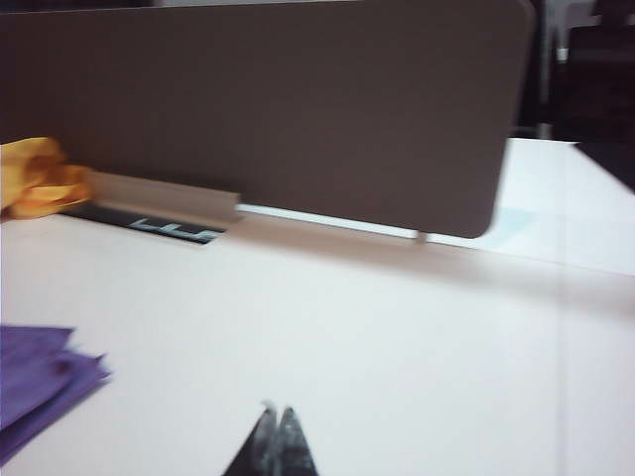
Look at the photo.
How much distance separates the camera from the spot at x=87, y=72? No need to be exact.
Roughly 32 inches.
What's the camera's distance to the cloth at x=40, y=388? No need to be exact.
Roughly 17 inches.
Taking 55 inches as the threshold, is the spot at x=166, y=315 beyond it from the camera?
No.
